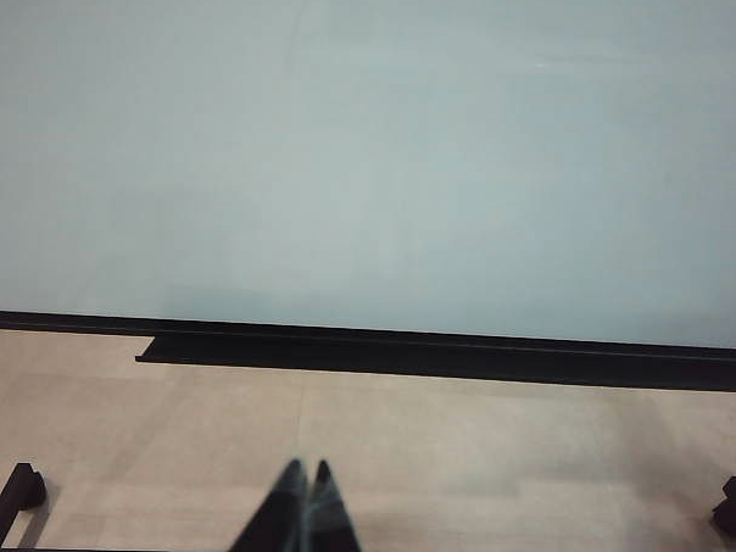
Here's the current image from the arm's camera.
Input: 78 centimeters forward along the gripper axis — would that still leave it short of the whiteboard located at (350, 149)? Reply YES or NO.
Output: NO
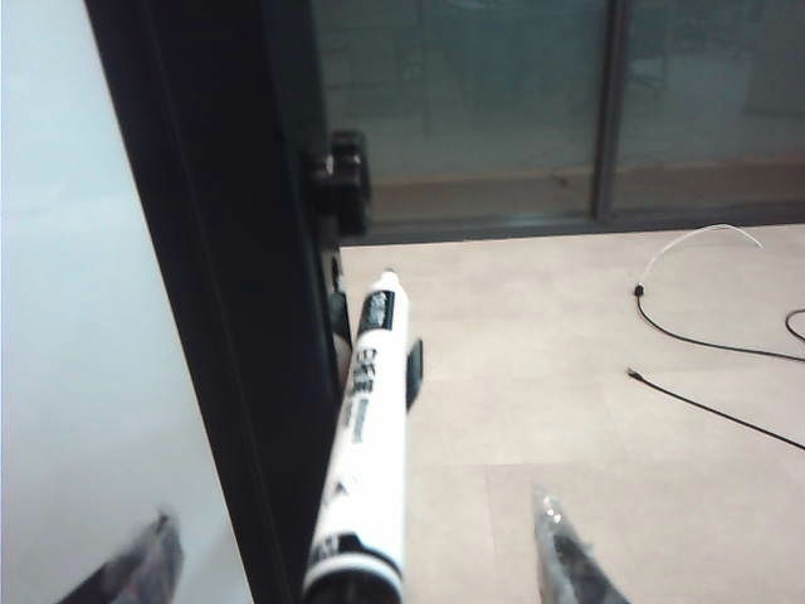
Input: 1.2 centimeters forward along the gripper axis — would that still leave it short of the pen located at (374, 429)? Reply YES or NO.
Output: YES
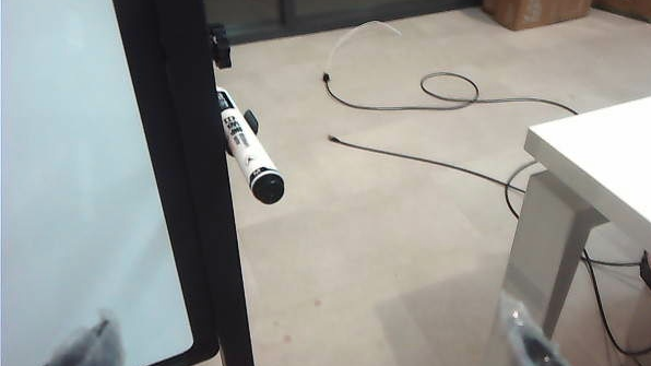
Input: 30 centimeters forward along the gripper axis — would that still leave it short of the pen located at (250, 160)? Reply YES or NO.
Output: NO
